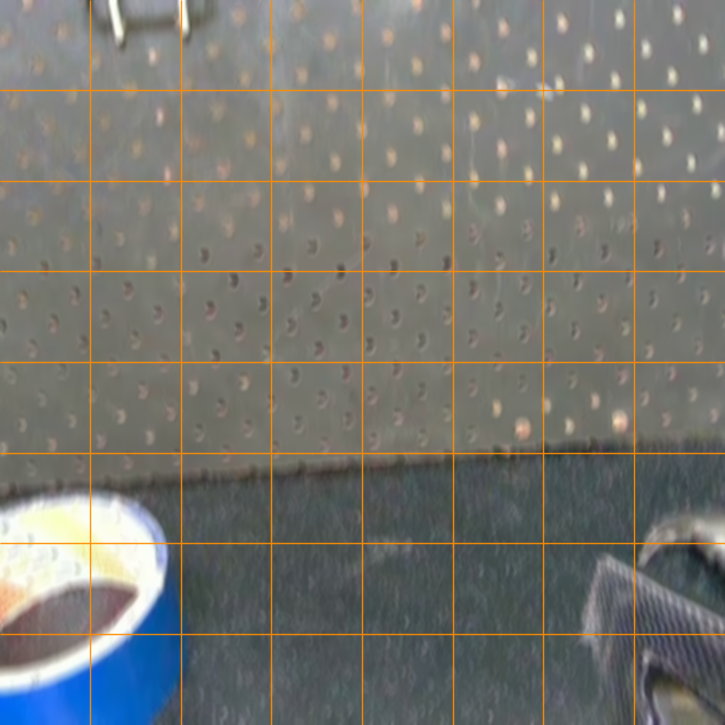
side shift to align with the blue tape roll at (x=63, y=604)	left 9.8 centimetres
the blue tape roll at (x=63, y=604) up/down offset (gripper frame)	down 15.3 centimetres
